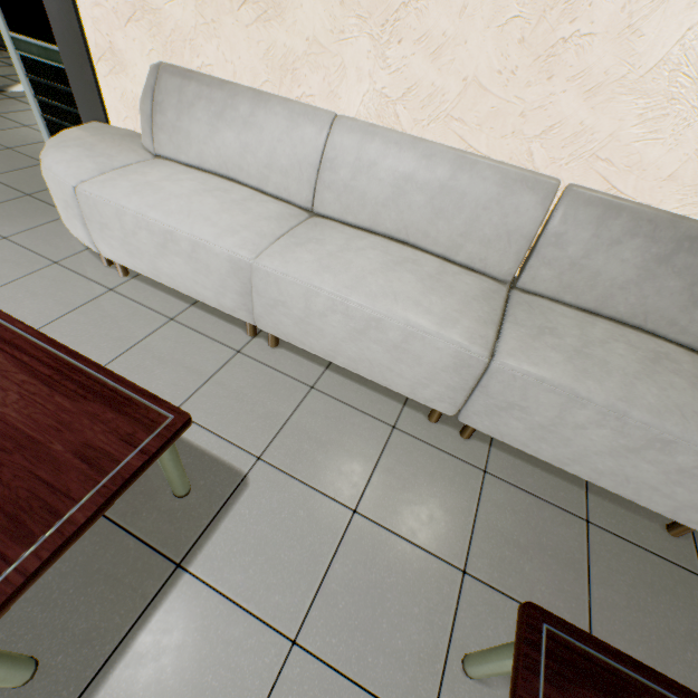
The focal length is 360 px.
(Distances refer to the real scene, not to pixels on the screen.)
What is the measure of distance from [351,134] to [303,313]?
996 mm

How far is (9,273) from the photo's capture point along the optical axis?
229cm

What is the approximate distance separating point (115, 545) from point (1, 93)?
6308 mm

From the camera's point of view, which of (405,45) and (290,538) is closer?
(290,538)

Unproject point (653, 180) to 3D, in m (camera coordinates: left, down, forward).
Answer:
(-1.39, -0.76, 1.63)

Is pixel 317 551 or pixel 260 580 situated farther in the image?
pixel 317 551

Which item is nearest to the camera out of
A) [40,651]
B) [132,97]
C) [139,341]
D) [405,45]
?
[40,651]

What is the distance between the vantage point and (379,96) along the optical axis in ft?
6.25

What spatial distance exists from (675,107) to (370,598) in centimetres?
231

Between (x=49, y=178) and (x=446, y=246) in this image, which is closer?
(x=446, y=246)

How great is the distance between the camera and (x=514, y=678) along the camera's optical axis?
84 centimetres

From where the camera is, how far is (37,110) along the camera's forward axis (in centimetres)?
313

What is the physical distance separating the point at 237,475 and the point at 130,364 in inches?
35.5

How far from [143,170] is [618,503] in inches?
127

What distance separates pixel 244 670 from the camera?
3.77ft

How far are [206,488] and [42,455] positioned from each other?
653 millimetres

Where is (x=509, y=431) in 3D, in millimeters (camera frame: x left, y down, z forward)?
(-756, 390, 1678)

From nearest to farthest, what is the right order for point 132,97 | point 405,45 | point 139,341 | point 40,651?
point 40,651
point 405,45
point 139,341
point 132,97

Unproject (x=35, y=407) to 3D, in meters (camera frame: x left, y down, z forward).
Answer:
(0.98, 0.18, 1.11)

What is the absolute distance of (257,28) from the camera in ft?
6.45

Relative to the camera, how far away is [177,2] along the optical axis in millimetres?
2064

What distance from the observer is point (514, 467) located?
184cm

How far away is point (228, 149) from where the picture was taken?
2.15 meters
